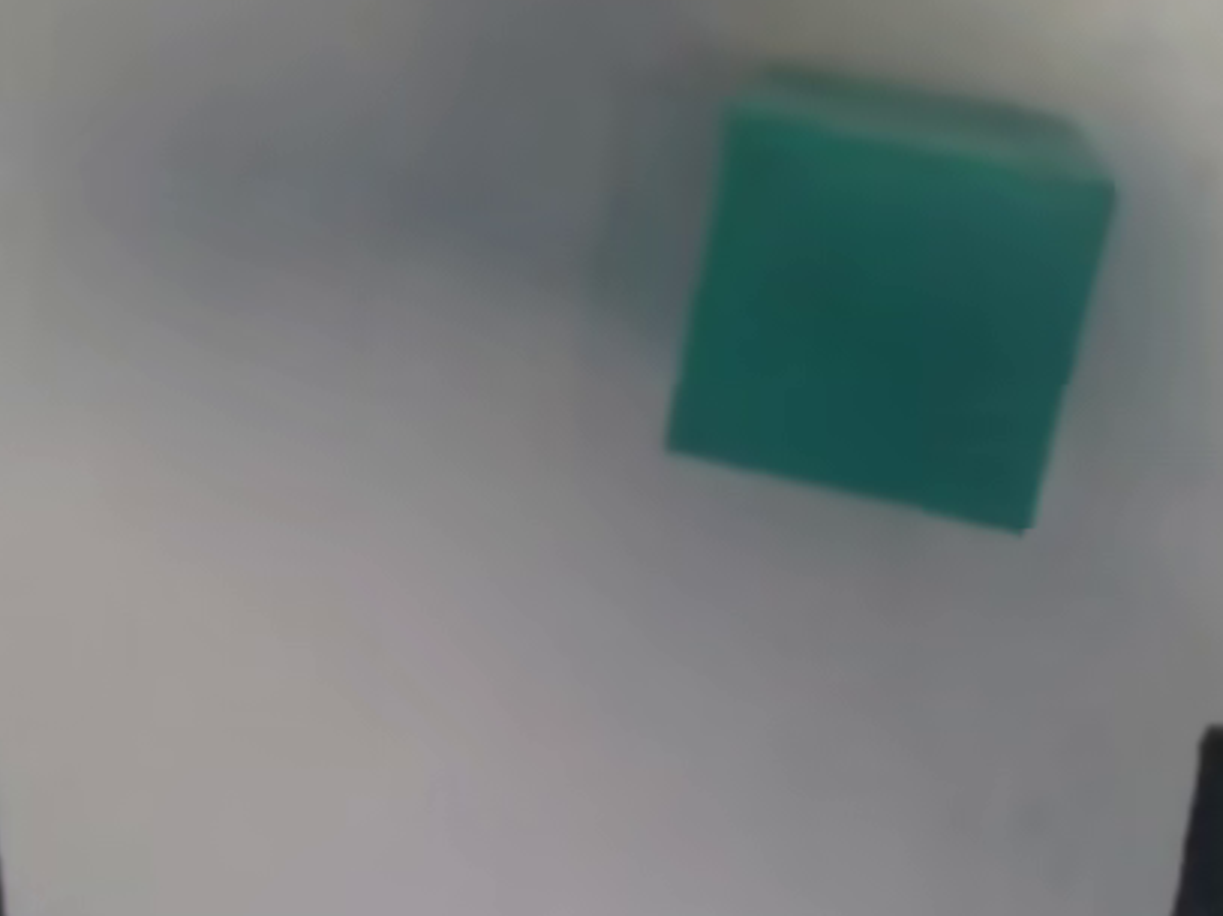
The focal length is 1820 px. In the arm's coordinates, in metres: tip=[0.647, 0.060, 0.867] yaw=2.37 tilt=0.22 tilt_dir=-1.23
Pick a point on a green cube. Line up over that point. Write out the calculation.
Green cube: pixel (890, 301)
Spot straight below the gripper: (724, 406)
Offset right in the picture ≈ 0.016 m
Offset up in the picture ≈ 0.013 m
Picture right, in the arm's axes = (cos(yaw), sin(yaw)) = (cos(2.37), sin(2.37)) = (-0.717, 0.697)
Picture up, in the arm's axes = (-sin(yaw), cos(yaw)) = (-0.697, -0.717)
Move = offset right * picture right + offset up * picture up = 0.016 * (-0.717, 0.697) + 0.013 * (-0.697, -0.717) = (-0.021, 0.002) m
Goal = tip + move = (0.647, 0.060) + (-0.021, 0.002) = (0.626, 0.062) m
Distance to move = sqrt((-0.021)^2 + 0.002^2) = 0.021 m
Lined up already (within 0.02 m)? 0.021 >= 0.02, so no
